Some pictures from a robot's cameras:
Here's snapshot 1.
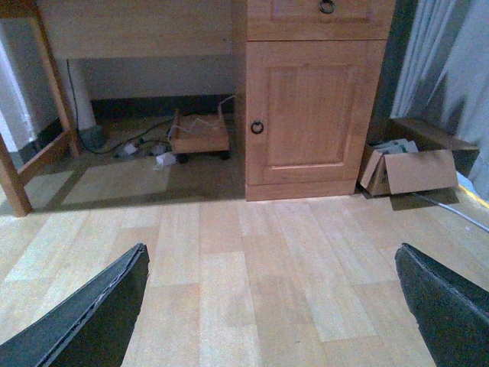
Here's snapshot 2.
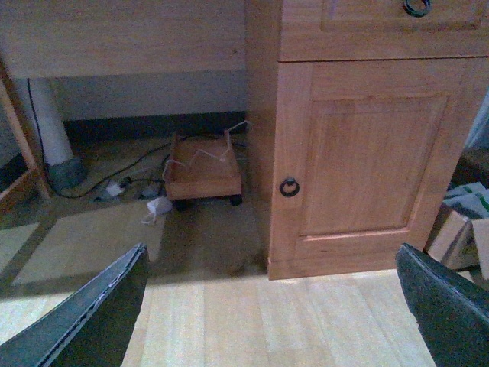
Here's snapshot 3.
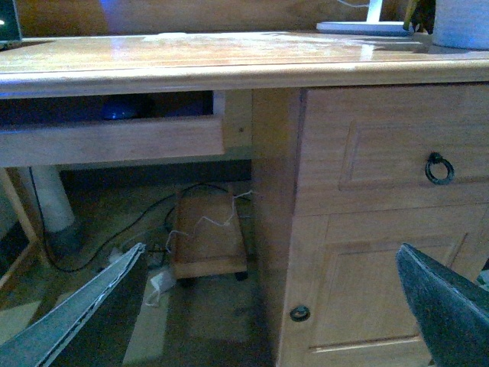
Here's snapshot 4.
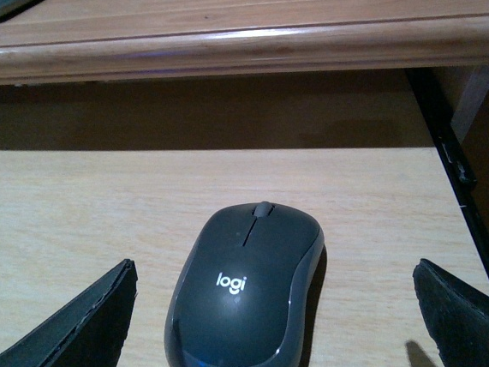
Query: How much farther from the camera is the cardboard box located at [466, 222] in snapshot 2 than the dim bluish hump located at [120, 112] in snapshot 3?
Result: 33.5 centimetres
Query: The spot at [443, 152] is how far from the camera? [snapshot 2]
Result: 62.9 centimetres
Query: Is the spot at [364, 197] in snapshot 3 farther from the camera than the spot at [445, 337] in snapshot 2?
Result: Yes
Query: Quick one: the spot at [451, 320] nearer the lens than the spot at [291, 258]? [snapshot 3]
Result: Yes
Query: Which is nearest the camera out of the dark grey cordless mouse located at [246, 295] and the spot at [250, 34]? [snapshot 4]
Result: The dark grey cordless mouse located at [246, 295]
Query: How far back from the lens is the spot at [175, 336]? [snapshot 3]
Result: 89.5 centimetres
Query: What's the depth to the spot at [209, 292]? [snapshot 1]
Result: 75.4 centimetres
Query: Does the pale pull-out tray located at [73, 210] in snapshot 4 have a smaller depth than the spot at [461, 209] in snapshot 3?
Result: Yes
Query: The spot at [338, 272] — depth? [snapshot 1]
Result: 80.4 centimetres
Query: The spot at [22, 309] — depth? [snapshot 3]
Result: 98.7 centimetres
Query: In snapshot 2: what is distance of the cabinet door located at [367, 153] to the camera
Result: 61.4 centimetres
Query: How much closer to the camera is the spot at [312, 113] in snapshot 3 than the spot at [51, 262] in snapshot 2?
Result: 46.3 centimetres
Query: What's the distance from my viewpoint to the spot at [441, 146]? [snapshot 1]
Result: 109.1 centimetres
